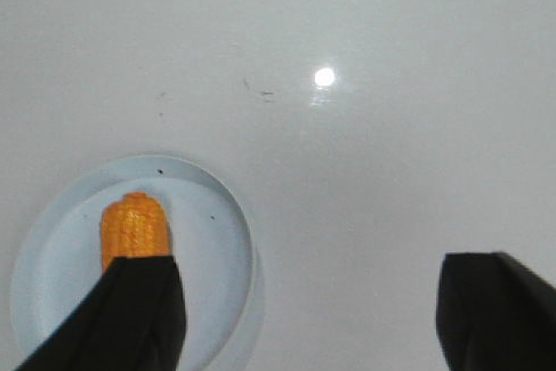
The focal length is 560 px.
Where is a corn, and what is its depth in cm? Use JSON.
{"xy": [134, 227], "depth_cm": 40.0}
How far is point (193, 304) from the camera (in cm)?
41.6
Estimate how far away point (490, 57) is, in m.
0.457
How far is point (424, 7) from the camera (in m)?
0.482
